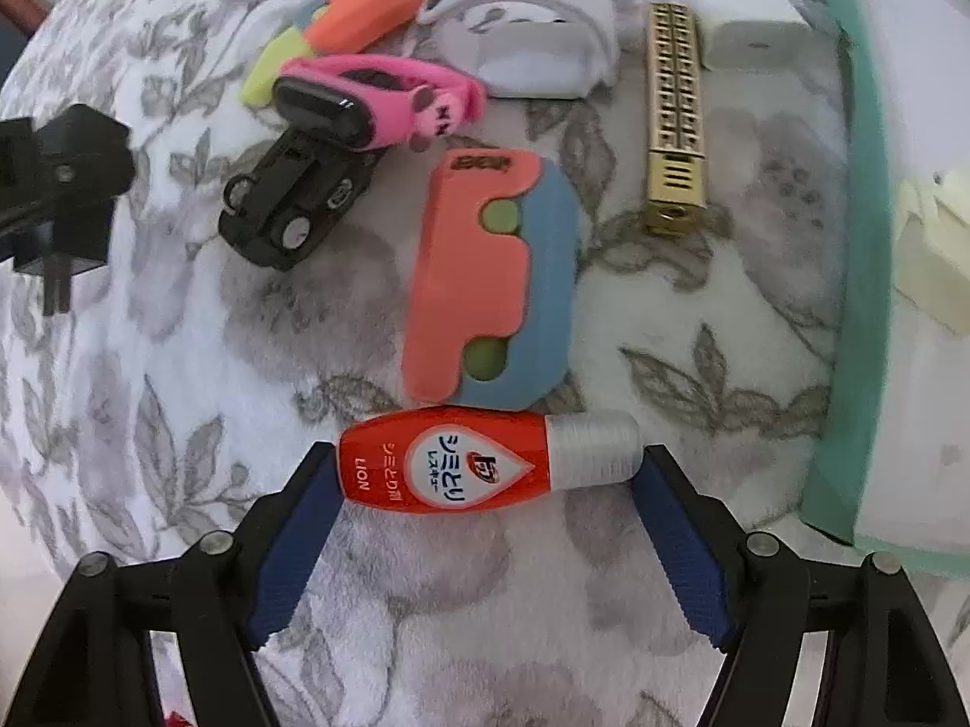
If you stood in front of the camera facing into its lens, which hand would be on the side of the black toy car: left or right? Right.
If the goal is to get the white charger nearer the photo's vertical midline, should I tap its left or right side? Right.
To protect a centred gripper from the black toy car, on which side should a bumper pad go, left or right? Left.
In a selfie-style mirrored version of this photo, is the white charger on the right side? No.
